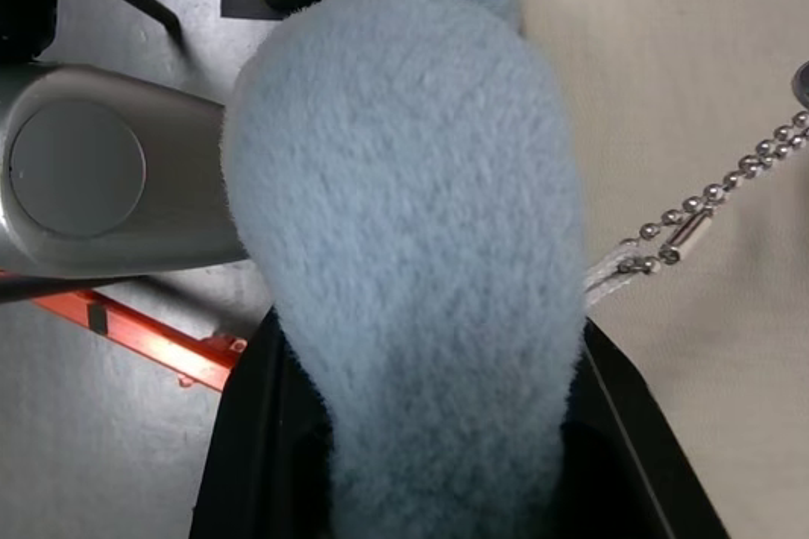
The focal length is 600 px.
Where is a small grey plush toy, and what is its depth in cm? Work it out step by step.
Position in the image: (402, 182)
Endpoints: (266, 277), (580, 210)
Apparent span = √((580 − 266)² + (277 − 210)²) = 321 px
Physical span ≈ 3.5 cm
Distance from the camera = focal length × physical span ÷ apparent span = 600 × 3.5 ÷ 321 = 6.5 cm
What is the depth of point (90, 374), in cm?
98.5
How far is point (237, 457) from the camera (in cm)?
6.0
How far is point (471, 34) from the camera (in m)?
0.07
